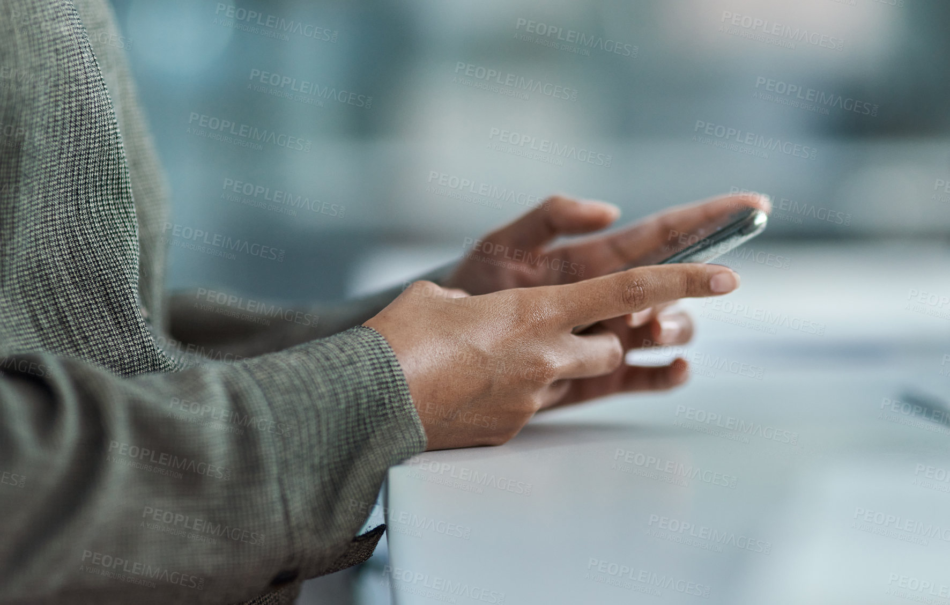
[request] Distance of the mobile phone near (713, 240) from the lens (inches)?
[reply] That's 19.3 inches.
